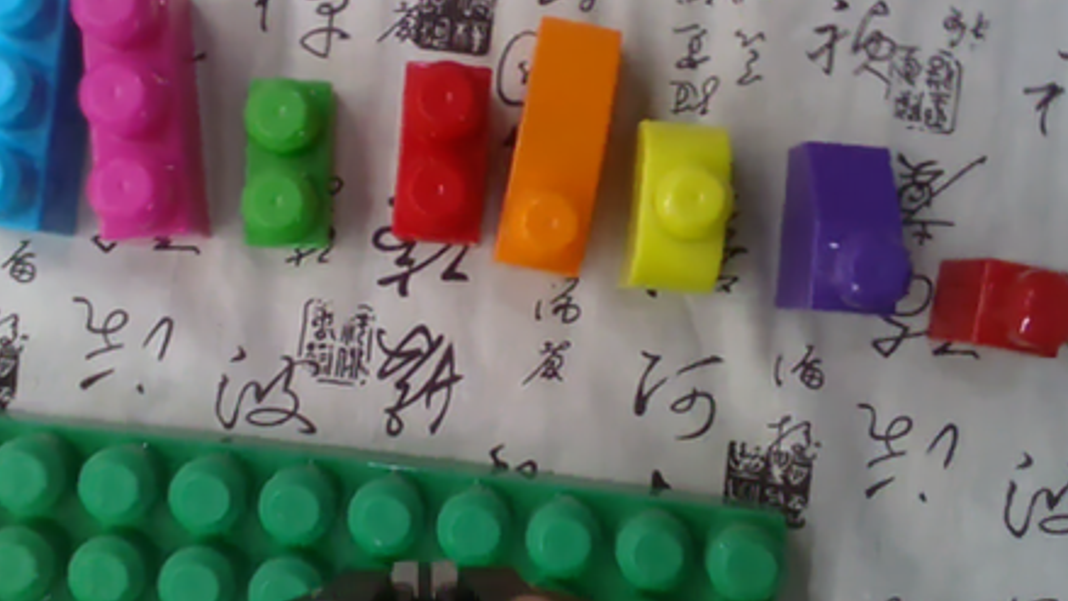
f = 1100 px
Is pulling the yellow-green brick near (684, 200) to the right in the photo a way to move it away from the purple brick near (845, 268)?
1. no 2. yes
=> 1
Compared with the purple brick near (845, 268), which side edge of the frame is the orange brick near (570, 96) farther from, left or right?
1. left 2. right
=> 2
